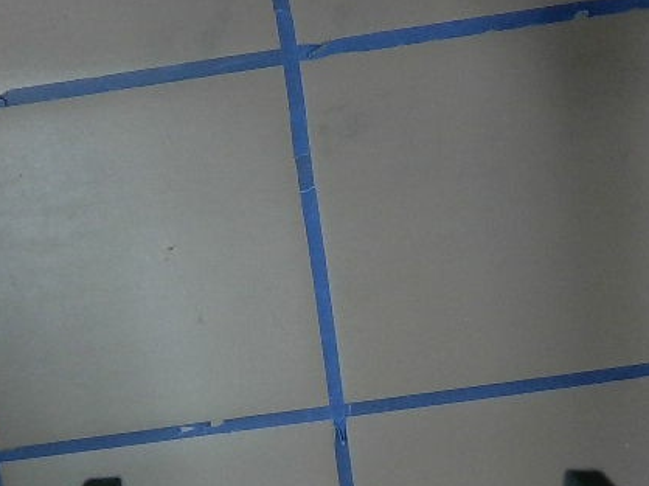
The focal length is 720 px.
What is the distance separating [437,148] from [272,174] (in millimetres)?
104

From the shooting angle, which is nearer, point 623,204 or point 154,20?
point 154,20

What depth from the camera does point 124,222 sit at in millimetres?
454

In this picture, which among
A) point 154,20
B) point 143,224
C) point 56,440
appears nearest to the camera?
point 154,20

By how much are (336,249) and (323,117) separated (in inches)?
3.33

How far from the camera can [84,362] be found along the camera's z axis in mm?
476

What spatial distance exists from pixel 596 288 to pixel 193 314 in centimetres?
26.5

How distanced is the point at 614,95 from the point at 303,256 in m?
0.215

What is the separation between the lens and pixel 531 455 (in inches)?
20.11

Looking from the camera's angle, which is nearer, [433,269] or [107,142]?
[107,142]

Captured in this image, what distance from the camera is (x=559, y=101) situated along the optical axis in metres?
0.449

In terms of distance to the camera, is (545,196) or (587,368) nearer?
(545,196)

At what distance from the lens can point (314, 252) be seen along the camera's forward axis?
0.465 meters

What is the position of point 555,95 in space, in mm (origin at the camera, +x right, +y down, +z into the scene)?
(141, -90, 448)

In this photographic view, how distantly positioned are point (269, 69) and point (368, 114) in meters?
0.067

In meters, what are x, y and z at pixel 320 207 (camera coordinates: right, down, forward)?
(-0.003, -0.023, 0.458)

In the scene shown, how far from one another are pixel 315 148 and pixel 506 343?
18.3cm

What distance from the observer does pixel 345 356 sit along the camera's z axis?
1.589ft

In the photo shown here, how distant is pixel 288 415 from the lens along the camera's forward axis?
1.619 feet

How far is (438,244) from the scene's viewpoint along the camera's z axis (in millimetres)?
468

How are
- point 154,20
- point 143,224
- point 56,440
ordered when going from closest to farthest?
1. point 154,20
2. point 143,224
3. point 56,440

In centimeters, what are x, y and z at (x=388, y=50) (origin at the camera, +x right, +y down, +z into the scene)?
(3.9, -11.6, 43.6)

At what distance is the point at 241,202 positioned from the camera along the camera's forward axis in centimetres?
45.5
